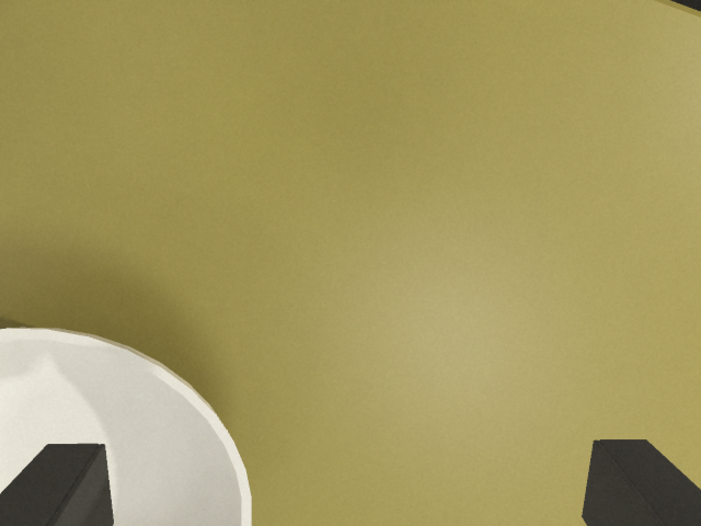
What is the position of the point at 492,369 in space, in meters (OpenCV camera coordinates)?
(0.051, 0.038, 0.210)

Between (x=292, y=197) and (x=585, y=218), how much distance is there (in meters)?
0.096

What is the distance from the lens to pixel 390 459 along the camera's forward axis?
8.62 inches

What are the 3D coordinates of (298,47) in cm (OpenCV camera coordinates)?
(-1.5, -6.3, 17.1)

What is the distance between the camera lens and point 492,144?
7.25 inches

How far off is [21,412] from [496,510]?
0.177 meters

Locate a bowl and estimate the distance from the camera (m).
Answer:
[125, 415], 0.201 m

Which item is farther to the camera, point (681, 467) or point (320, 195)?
point (681, 467)

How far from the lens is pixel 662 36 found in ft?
0.582

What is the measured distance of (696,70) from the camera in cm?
18.2

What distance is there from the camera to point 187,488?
207 mm

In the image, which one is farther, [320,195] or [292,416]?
[292,416]

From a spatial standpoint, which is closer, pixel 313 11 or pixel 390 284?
pixel 313 11

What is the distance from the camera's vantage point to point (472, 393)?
0.697 ft

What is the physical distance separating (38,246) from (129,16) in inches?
2.97

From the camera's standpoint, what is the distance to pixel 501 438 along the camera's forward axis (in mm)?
220

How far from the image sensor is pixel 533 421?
0.218m
